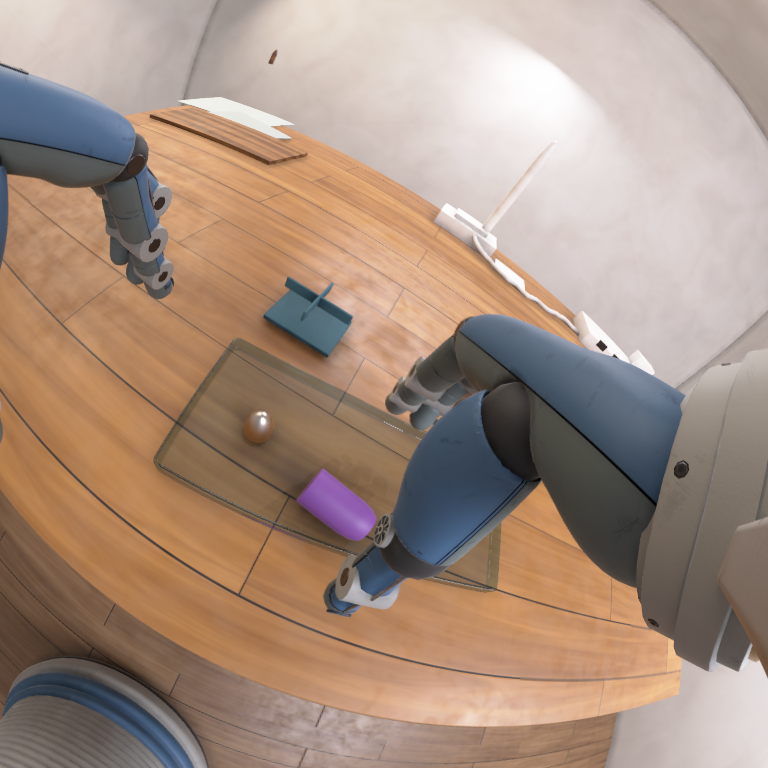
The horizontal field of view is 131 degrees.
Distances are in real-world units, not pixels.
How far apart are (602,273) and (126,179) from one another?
2.387 m

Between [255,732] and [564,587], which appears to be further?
[255,732]

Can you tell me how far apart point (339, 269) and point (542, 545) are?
598mm

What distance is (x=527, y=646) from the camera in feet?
1.097

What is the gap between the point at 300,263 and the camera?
55.6cm

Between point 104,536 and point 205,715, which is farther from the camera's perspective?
point 205,715

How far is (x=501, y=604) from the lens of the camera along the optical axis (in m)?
0.361

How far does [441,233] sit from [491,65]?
4.507 feet

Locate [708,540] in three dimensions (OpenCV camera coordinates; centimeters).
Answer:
(6.1, 2.9, 3.6)

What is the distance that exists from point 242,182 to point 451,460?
803 millimetres

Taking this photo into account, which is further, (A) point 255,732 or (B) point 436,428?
(A) point 255,732

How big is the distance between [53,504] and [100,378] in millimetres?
152

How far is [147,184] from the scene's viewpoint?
5.34 inches

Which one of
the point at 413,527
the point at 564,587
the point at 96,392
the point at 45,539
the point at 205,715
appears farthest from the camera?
the point at 205,715

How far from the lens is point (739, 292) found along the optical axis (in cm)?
137.1

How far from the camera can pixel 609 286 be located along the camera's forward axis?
72.18 inches

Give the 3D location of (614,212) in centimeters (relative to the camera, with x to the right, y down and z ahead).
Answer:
(140.5, -104.5, 151.4)

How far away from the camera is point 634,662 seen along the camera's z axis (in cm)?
37.7

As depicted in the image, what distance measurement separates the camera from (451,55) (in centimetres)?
120.3

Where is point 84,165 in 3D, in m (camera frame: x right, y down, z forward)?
(-0.132, -0.096, 0.082)

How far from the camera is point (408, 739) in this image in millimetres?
682

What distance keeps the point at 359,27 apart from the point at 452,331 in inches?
82.37

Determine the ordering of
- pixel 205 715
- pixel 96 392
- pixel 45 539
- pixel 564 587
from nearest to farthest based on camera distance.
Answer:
pixel 45 539
pixel 96 392
pixel 564 587
pixel 205 715
